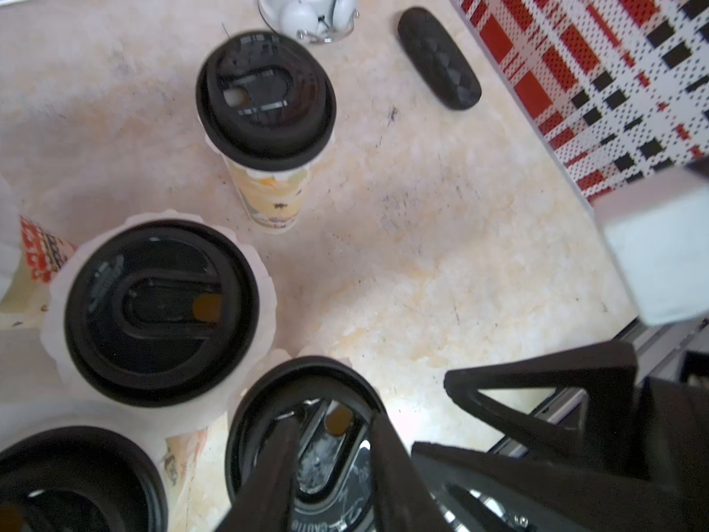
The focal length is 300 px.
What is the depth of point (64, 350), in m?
0.147
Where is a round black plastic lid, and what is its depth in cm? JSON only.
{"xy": [266, 98], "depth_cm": 18.1}
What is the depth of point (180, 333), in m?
0.138
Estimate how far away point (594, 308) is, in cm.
41.4
